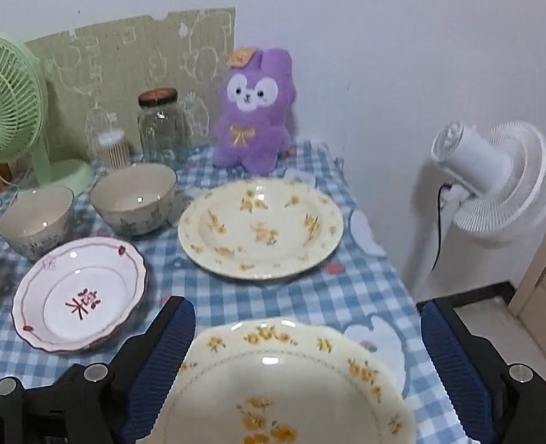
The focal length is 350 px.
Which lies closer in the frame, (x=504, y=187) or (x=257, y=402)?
(x=257, y=402)

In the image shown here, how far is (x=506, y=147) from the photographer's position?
59.3 cm

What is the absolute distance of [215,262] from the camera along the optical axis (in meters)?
0.370

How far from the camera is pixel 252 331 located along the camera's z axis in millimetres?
298

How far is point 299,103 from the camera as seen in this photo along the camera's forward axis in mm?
661

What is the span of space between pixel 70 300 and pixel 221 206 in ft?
0.800

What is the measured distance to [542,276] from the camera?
982 mm

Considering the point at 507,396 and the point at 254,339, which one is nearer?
the point at 507,396

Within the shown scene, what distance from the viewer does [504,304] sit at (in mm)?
1183

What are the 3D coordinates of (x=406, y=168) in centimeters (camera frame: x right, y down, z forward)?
(32.2, -13.0, 78.5)

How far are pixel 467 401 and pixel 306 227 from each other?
0.382 metres

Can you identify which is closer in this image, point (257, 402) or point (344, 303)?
point (257, 402)

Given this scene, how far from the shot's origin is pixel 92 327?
0.325m

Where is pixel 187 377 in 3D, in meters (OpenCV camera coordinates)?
(-0.076, 0.133, 0.269)

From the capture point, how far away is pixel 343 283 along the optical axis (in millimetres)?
379

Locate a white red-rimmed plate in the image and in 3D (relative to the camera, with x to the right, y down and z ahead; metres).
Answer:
(81, 297), at (-0.230, 0.089, 0.359)

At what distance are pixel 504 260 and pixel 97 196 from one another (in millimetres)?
1319

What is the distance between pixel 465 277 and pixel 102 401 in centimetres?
129.8
